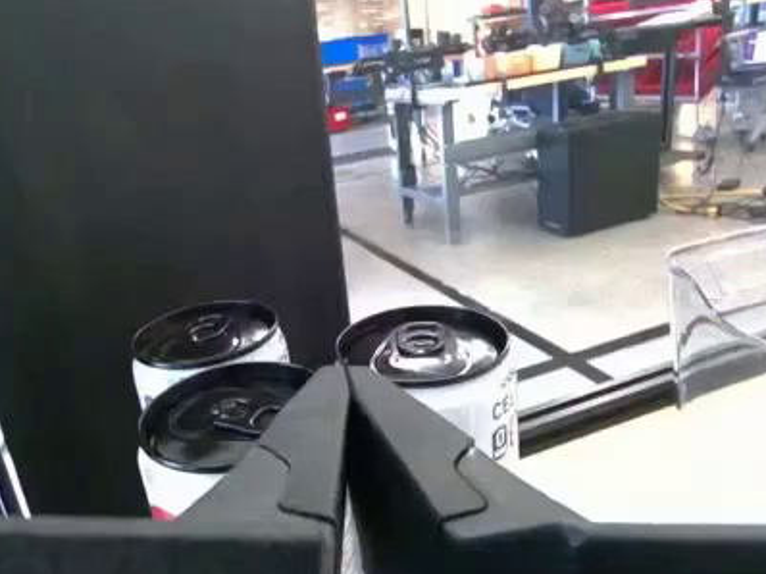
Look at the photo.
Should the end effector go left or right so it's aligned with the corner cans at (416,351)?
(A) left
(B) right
B
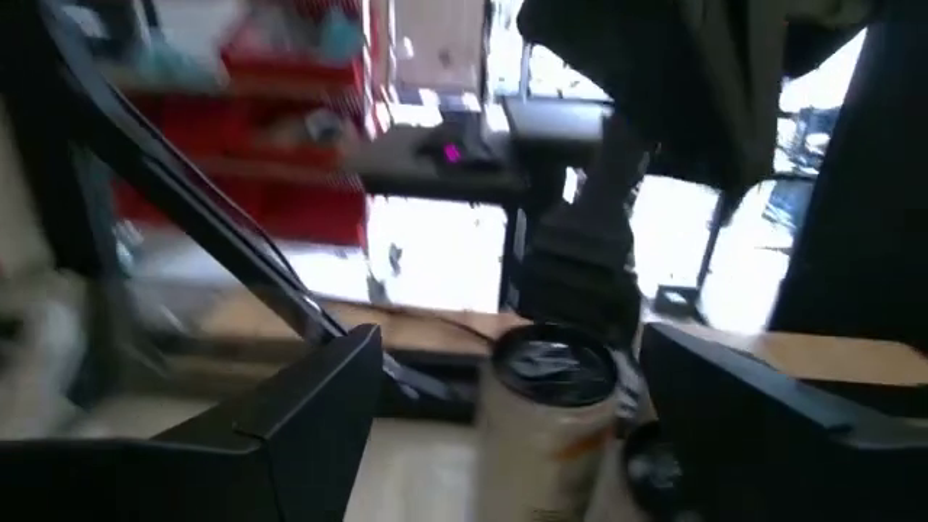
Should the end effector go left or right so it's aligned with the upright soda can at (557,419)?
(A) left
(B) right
B
